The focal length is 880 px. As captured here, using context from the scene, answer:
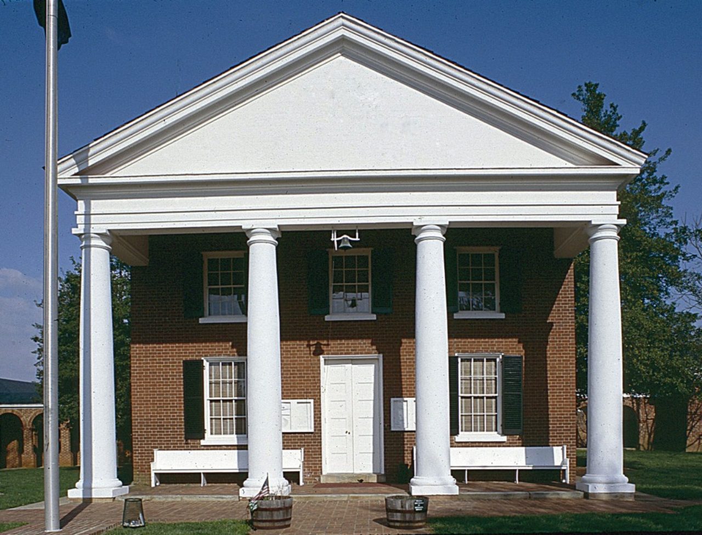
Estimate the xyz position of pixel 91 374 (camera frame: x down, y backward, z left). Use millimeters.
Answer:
(2133, -17516, 5180)

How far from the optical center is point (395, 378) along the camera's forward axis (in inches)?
788

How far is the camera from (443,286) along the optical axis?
17.4 meters

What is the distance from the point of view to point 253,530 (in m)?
14.1

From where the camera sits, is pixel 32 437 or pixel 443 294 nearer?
pixel 443 294

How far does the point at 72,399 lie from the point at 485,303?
2279cm

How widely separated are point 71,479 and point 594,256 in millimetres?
20591

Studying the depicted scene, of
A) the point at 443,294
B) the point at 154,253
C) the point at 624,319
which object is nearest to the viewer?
the point at 443,294

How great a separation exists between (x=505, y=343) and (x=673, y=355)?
19840mm

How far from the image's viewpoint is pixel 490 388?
20234 millimetres

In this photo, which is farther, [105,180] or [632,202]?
[632,202]

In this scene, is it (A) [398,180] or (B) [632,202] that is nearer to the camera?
(A) [398,180]

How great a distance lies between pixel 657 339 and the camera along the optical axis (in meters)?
37.3

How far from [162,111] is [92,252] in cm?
318

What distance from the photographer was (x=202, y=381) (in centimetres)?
2027

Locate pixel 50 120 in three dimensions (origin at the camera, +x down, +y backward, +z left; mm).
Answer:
(-2457, -14680, 5020)

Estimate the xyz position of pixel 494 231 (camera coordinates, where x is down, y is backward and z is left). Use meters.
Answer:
(-0.84, -20.38, -3.34)

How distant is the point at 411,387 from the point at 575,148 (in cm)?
643

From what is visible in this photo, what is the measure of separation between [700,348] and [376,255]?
68.9ft

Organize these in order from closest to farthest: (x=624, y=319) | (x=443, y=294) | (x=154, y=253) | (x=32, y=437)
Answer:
1. (x=443, y=294)
2. (x=154, y=253)
3. (x=624, y=319)
4. (x=32, y=437)

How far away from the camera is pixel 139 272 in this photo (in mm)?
20859

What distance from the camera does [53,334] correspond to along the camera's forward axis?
46.6 ft

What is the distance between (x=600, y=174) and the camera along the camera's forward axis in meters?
17.4
